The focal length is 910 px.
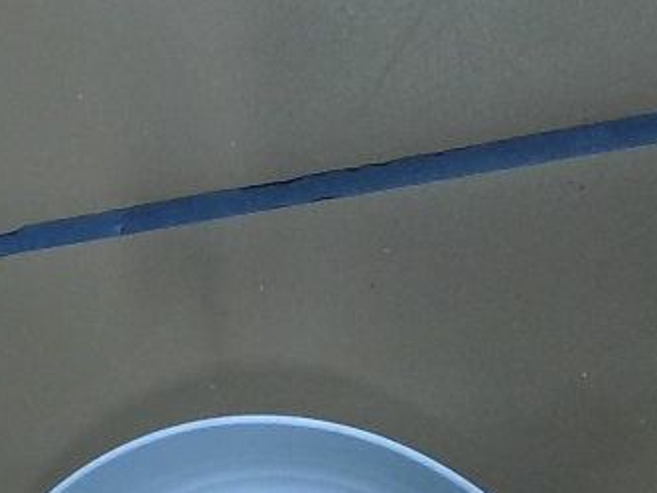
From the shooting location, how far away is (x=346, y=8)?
32.7 cm

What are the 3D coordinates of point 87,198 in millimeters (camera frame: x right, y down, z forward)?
(-89, -18, 336)

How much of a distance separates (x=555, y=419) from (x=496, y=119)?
102 millimetres

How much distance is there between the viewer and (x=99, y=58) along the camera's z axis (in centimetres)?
34.1

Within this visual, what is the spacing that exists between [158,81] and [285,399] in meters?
0.12

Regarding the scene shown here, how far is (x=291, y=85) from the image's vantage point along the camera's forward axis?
32.7cm

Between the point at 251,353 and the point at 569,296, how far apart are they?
0.360 feet

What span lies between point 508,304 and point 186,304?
0.369 feet

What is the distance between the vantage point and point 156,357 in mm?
326

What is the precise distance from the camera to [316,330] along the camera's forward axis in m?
0.32

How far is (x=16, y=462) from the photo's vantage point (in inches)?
13.03

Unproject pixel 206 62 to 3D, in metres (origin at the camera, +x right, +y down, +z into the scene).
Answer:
(-0.045, -0.067, 0.333)

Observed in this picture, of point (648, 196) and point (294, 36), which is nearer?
point (648, 196)

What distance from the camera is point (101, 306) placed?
0.33 metres

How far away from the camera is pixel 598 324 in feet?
0.99

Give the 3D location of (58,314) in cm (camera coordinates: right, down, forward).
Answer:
(-10.0, 2.5, 33.4)

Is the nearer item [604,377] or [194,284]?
[604,377]

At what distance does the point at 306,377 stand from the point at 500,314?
6.9 centimetres

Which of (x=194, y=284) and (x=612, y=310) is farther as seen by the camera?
(x=194, y=284)

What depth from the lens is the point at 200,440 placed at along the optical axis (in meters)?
0.29

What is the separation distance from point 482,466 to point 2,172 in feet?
0.68
